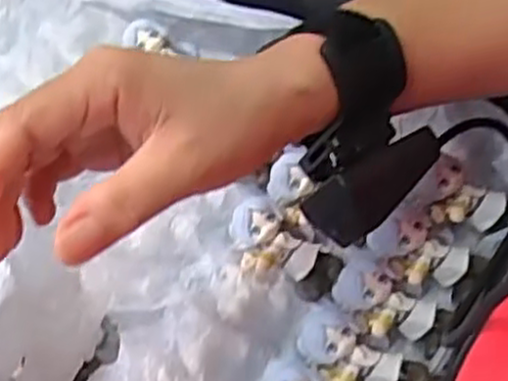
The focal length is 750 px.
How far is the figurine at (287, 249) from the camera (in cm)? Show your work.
Endpoints: (236, 263), (343, 262)
Physical size ~ 5.9 cm
Size in pixels = sqrt((343 - 236)**2 + (263 - 262)**2) = 107 px
Distance = focal length * physical size / size in pixels = 750 * 5.9 / 107 = 41.4 cm
